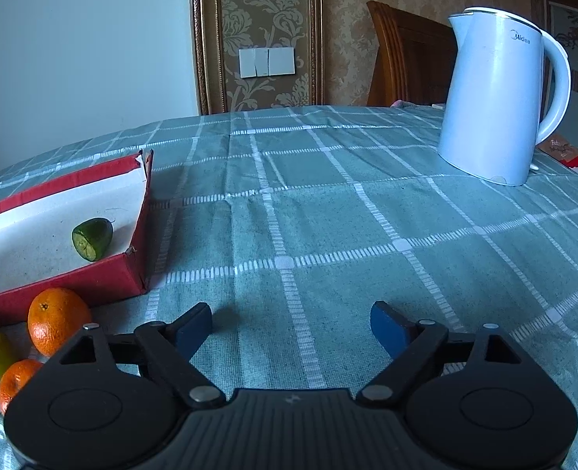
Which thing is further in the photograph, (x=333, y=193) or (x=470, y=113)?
(x=470, y=113)

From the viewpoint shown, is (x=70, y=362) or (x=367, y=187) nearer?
(x=70, y=362)

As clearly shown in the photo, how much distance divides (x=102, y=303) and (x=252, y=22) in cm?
82.5

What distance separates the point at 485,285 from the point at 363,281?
3.66 inches

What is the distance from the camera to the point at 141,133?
49.8 centimetres

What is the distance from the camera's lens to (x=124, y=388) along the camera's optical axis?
2.05 inches

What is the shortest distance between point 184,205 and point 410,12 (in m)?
1.260

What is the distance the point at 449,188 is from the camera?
28.8cm

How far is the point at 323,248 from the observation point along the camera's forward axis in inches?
8.31

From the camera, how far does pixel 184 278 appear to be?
0.187 meters

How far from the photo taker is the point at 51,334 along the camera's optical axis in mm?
112

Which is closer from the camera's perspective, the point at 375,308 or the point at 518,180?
the point at 375,308

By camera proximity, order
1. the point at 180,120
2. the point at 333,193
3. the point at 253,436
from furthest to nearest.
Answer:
the point at 180,120 > the point at 333,193 > the point at 253,436

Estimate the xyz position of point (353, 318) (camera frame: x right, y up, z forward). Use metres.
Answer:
(0.036, -0.047, 0.159)

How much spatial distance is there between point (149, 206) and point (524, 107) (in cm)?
45.2

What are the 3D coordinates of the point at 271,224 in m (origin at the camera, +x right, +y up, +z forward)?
(-0.014, 0.009, 0.237)

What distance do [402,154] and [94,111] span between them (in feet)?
2.692

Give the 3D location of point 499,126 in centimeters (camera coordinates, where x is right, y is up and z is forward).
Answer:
(26.1, 13.6, 27.7)

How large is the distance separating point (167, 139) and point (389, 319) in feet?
1.501

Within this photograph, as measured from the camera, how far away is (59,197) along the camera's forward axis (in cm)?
26.8

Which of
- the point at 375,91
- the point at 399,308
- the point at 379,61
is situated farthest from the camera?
the point at 375,91

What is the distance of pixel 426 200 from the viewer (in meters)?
0.267

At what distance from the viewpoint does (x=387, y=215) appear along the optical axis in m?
0.245
